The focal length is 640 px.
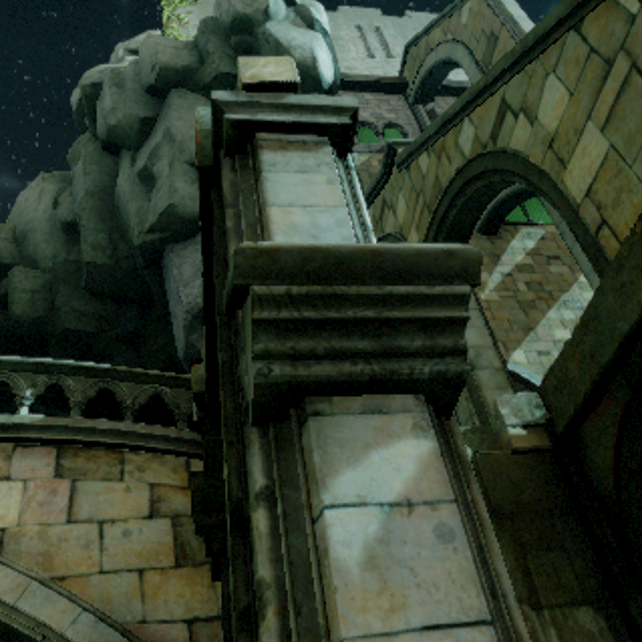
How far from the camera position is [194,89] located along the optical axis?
21.8 m

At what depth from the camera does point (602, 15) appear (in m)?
7.14

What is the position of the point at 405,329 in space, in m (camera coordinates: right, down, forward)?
(0.32, 0.04, 2.45)

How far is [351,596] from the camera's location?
72.9 inches

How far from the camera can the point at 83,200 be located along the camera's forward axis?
21.9m

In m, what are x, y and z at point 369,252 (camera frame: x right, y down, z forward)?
(0.18, -0.23, 2.41)

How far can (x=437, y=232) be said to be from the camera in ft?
39.4

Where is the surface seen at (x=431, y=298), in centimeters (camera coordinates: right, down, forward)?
(41, -7, 243)

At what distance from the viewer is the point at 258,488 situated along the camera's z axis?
229cm

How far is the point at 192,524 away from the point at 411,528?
19.4ft

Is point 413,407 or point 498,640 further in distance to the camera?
point 413,407

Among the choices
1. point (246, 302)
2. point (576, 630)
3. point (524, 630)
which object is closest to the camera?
point (524, 630)

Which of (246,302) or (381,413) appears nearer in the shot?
(381,413)

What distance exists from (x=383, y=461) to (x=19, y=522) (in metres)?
6.44

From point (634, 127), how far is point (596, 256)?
4.21 ft

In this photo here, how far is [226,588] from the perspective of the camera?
590 centimetres

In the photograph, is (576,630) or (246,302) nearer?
(246,302)

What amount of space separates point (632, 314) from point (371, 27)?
105 feet

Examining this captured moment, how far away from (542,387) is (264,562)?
6.53 metres

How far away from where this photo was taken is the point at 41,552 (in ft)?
22.7

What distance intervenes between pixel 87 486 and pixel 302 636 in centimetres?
645

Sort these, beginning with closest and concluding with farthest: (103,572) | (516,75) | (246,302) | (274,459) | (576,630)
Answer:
(274,459), (246,302), (576,630), (103,572), (516,75)

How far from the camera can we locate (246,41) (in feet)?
70.1
